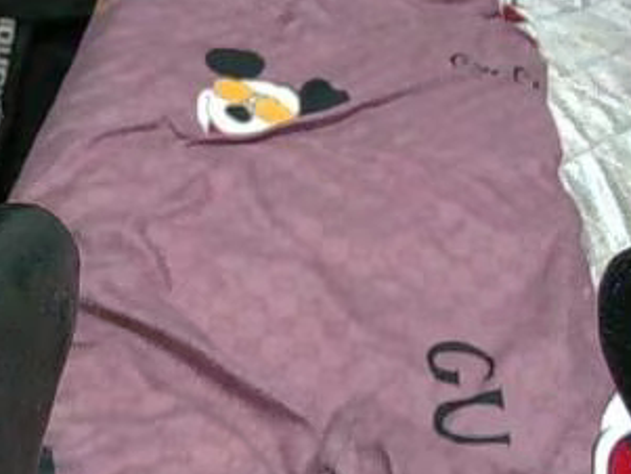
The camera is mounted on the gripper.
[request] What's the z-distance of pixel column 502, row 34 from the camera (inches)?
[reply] The depth of pixel column 502, row 34 is 34.7 inches.
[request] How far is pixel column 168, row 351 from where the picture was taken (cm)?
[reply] In camera coordinates, pixel column 168, row 351 has a depth of 49.9 centimetres.
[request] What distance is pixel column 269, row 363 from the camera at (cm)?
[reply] From the viewpoint of this photo, pixel column 269, row 363 is 49.5 centimetres away.
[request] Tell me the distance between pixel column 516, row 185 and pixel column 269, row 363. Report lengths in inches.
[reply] The Euclidean distance from pixel column 516, row 185 to pixel column 269, row 363 measures 11.2 inches.
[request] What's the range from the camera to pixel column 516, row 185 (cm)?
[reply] Seen from the camera, pixel column 516, row 185 lies at a depth of 67.6 centimetres.
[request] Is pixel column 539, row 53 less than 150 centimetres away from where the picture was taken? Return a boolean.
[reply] True
